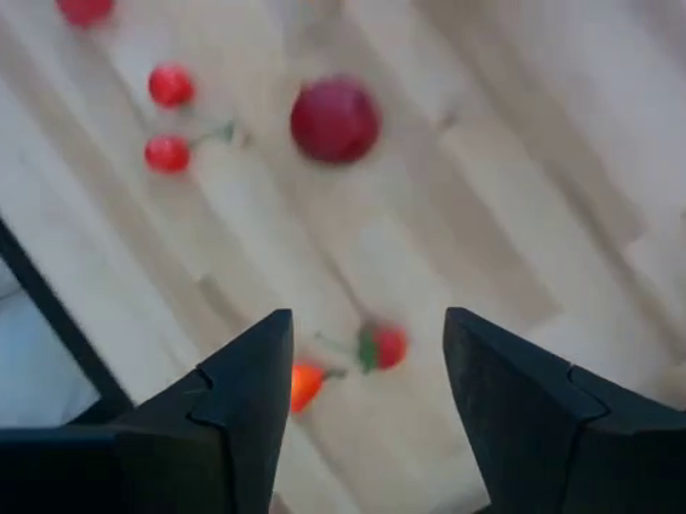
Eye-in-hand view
The distance between the lens and pixel x=496, y=170 is 10.1 inches.
In the depth comparison of pixel x=505, y=264 and pixel x=125, y=252, the closer one is pixel x=505, y=264.
By my estimate, pixel x=559, y=313 is 10.3 inches from the camera.
By my estimate, pixel x=665, y=313 is 9.9 inches from the camera.
By my estimate, pixel x=433, y=263 is 10.7 inches from the camera.
The segment joining pixel x=665, y=313 and pixel x=559, y=313 has a length of 2.1 inches.
Pixel x=593, y=103 and pixel x=505, y=264 sit about 3.7 inches from each other.
